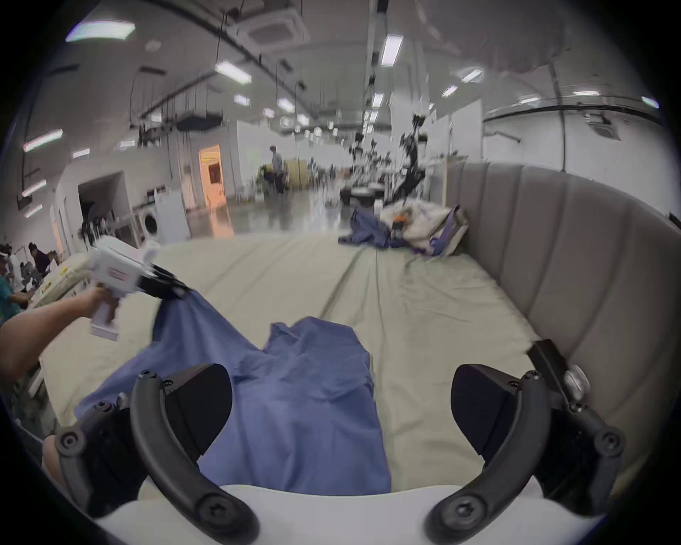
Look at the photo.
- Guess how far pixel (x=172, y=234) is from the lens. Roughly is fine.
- The camera is 2320 mm from pixel (x=172, y=234).
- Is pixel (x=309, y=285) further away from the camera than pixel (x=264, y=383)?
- Yes
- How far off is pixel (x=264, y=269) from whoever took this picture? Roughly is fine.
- That's 625 mm.
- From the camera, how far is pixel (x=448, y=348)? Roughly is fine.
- Maybe 316 mm.
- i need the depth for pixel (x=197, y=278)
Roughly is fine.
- Depth: 590 mm.
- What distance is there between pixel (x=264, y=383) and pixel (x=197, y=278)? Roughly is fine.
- Looks like 532 mm.
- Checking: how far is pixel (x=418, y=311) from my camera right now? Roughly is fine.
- Pixel (x=418, y=311) sits about 412 mm away.
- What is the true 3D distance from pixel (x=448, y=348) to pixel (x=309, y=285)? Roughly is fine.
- approx 364 mm
